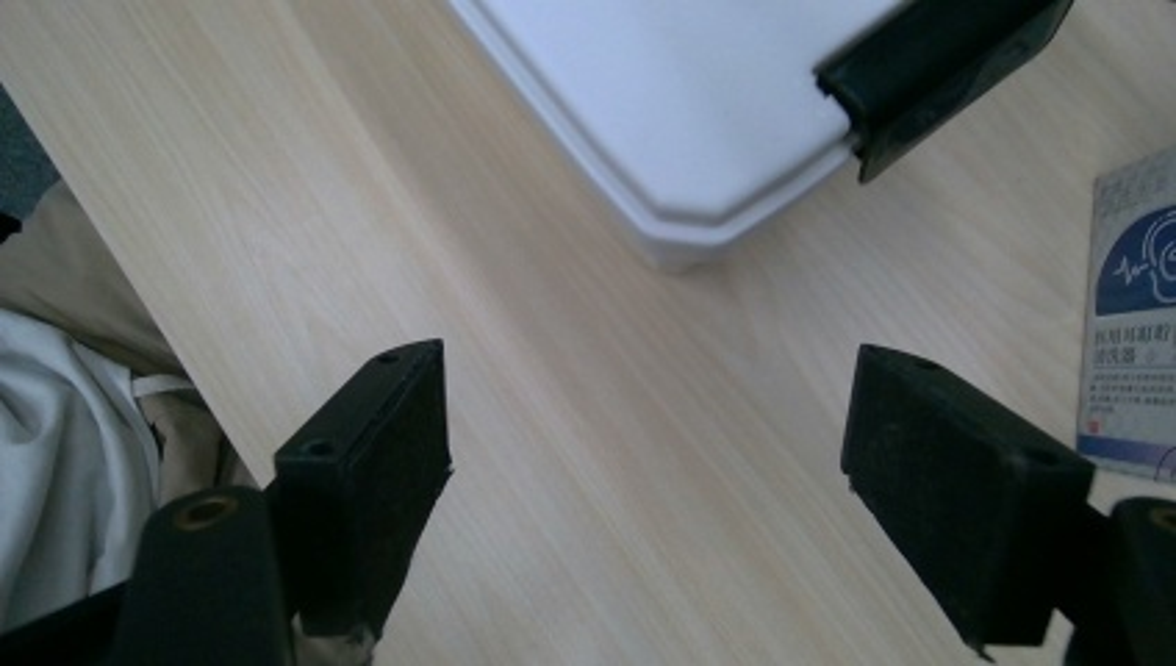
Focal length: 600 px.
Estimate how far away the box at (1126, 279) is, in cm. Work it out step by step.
True size ≈ 13.0 cm
Endpoints: (1126, 167), (1126, 470)
Size in the image = 470 − 167 = 303 px
Depth = focal length × true size ÷ size in the image = 600 × 13.0 ÷ 303 = 25.7 cm
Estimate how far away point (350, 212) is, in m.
0.302
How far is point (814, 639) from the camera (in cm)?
27.6
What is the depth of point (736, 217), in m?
0.152
